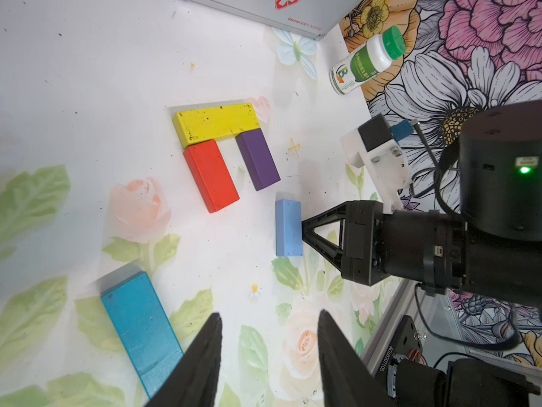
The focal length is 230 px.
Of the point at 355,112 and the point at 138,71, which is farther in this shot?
the point at 355,112

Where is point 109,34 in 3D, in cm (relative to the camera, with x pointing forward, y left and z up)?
(19.2, 13.8, 13.5)

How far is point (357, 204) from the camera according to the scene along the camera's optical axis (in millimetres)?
216

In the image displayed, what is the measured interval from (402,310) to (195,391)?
1.475 feet

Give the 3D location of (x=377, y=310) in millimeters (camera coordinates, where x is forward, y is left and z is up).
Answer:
(366, -169, -159)

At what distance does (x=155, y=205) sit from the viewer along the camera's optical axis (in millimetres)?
193

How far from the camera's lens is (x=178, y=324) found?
0.629 ft

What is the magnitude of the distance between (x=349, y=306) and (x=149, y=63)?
35.8 centimetres

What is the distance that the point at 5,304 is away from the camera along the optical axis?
13.7 cm

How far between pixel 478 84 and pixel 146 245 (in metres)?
0.564

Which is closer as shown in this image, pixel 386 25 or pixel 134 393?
pixel 134 393

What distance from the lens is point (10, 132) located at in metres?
0.148

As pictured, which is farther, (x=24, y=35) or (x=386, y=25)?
(x=386, y=25)

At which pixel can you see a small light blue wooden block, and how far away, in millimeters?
[288,227], 262 millimeters

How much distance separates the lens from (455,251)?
173 mm

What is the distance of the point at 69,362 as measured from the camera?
15.0 centimetres

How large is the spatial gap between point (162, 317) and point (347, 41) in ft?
1.971

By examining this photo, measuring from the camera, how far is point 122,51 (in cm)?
19.6
